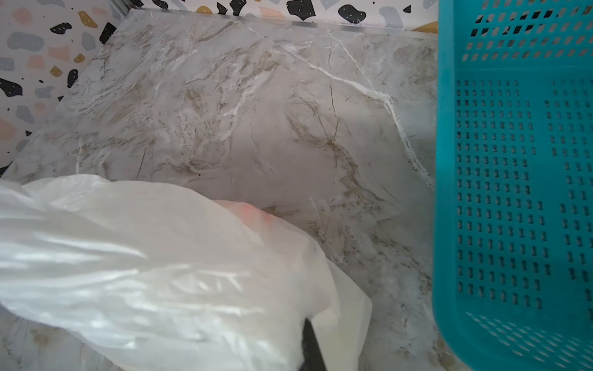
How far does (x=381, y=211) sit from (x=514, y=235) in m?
0.128

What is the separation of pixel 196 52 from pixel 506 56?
0.513m

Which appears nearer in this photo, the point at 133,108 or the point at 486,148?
the point at 486,148

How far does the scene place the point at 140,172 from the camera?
1.312 ft

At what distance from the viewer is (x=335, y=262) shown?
0.271 metres

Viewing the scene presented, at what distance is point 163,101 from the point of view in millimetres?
453

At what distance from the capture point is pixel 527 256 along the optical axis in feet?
0.744

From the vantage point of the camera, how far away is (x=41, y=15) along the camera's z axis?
53.2 cm

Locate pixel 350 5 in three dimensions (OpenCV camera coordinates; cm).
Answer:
(9.3, -28.9, 40.9)

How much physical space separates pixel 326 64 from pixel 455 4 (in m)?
0.179

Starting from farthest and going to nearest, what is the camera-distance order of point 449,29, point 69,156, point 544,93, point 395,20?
1. point 69,156
2. point 395,20
3. point 544,93
4. point 449,29

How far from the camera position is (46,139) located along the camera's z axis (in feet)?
1.652

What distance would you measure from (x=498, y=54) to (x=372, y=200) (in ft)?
0.756

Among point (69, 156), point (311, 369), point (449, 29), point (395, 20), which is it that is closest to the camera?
point (311, 369)

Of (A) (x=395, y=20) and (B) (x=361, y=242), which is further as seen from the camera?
(A) (x=395, y=20)

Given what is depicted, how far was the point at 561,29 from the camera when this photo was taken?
26.2 centimetres

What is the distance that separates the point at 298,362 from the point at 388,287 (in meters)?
0.212

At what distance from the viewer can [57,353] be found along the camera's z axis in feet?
1.029

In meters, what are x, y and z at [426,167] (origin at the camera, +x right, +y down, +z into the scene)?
(0.158, -0.020, 0.286)

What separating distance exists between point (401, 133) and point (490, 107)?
10.5cm

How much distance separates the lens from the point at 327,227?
0.288 metres

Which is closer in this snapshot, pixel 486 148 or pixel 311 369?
pixel 311 369

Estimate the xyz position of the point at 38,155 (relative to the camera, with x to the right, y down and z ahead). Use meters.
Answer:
(-0.541, -0.058, 0.489)
